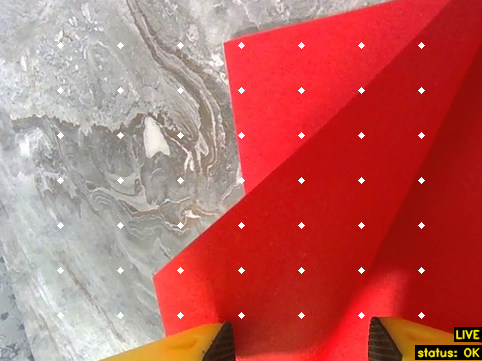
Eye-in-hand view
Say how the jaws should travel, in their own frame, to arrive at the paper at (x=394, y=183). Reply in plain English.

Travel 20 mm to the right, 38 mm up and 7 mm forward.

